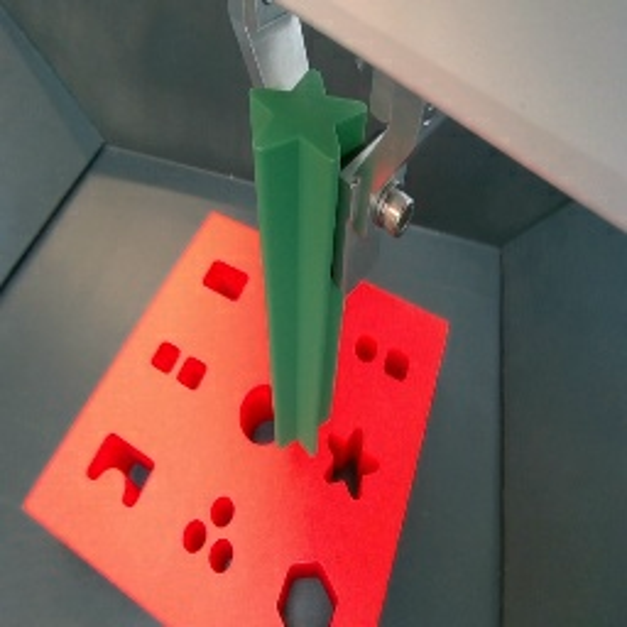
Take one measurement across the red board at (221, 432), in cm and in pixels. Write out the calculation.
Real span ≈ 23.0 cm
Edge pixels: (103, 377), (403, 517)
Span in pixels = √((403 - 103)² + (517 - 377)²) = 331 px
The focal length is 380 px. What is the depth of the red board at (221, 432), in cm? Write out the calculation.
Distance = focal length × real span / span in pixels = 380 × 23.0 / 331 = 26.4 cm
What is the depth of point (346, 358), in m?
0.296
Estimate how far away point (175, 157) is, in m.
0.467
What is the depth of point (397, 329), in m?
0.308
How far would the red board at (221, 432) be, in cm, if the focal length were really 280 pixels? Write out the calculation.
Distance = focal length × real span / span in pixels = 280 × 23.0 / 331 = 19.5 cm
